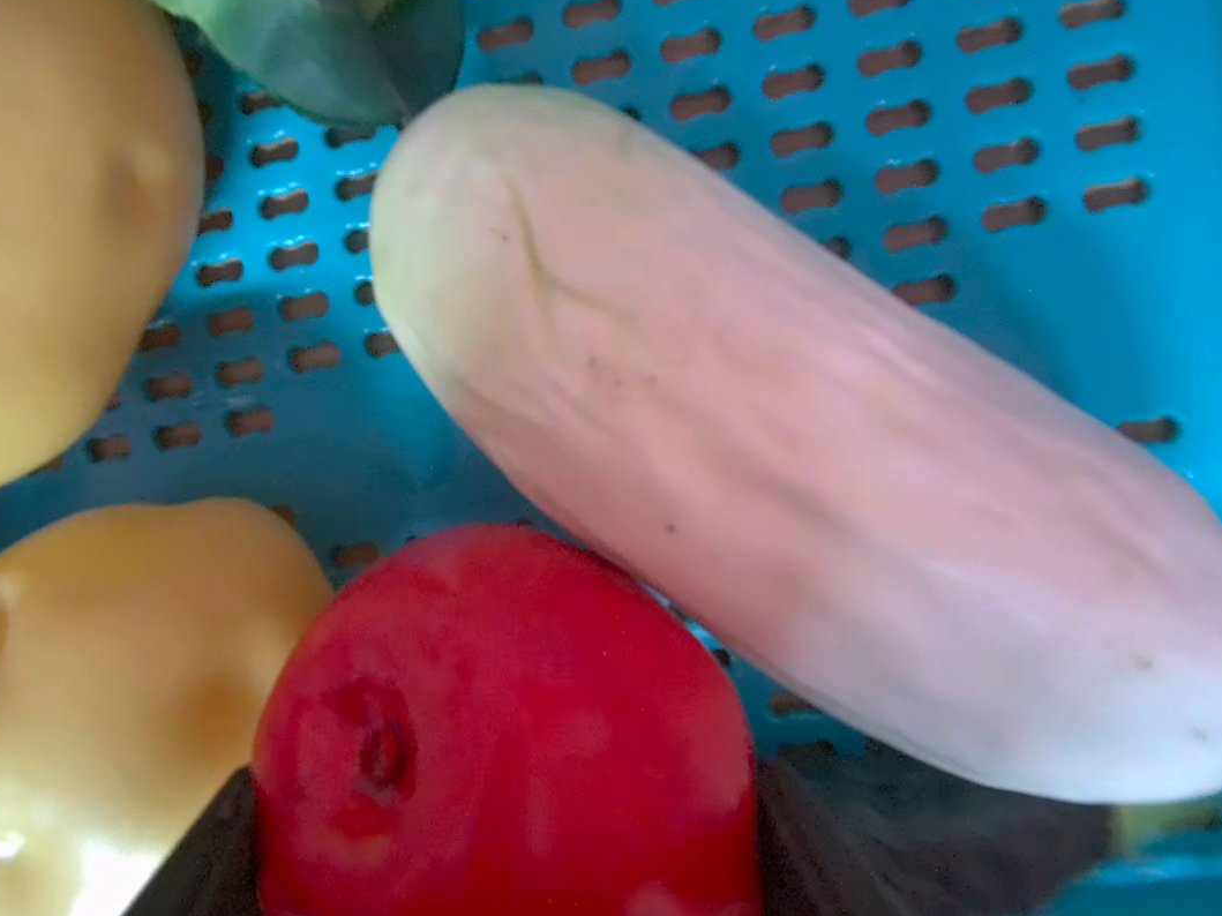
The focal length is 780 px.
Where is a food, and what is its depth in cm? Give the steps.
Location: (503, 749)
Edge pixels: (260, 800), (754, 800)
Size in the image = 754 - 260 = 494 px
Physical size ≈ 4.6 cm
Depth = focal length * physical size / size in the image = 780 * 4.6 / 494 = 7.3 cm
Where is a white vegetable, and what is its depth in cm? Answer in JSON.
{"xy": [942, 552], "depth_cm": 8.6}
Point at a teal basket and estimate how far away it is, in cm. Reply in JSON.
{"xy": [1141, 4], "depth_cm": 12.0}
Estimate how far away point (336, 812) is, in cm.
6.9
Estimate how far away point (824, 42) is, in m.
0.128
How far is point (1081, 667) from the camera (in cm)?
8.5
